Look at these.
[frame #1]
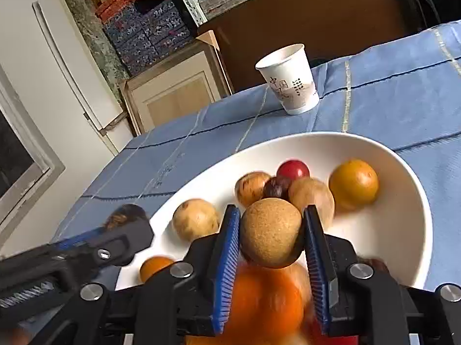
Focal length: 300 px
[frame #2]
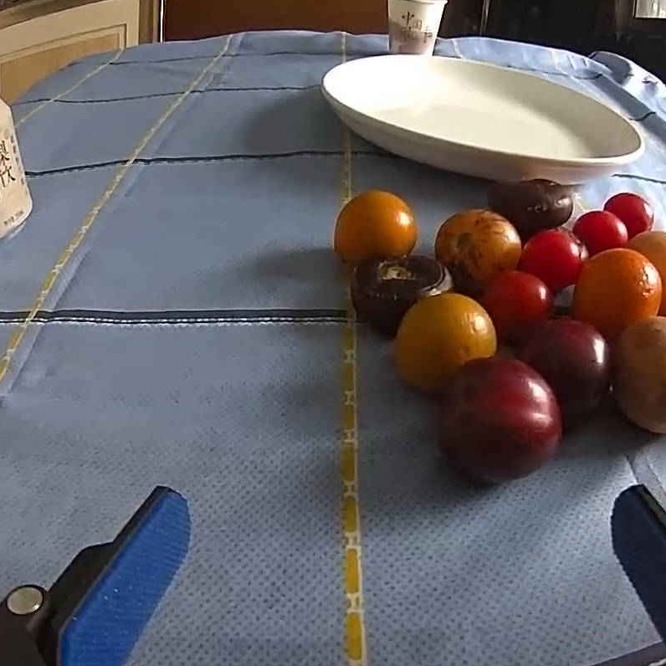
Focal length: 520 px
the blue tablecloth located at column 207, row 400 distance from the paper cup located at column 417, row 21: 21 inches
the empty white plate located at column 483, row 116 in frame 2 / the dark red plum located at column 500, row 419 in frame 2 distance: 14 inches
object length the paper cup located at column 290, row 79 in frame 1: 4 inches
